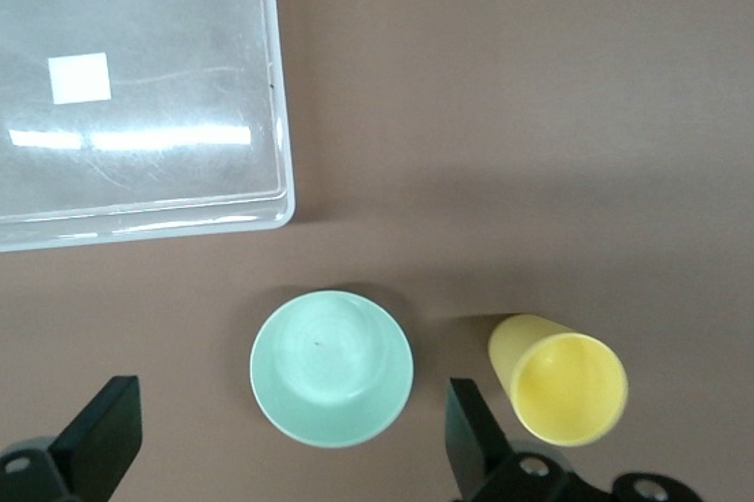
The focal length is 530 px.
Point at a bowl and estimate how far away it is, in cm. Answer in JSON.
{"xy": [331, 365], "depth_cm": 43.1}
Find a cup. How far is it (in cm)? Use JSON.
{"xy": [557, 386], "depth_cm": 40.4}
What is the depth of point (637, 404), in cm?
43.8
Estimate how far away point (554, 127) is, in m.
0.417
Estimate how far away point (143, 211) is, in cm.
42.3
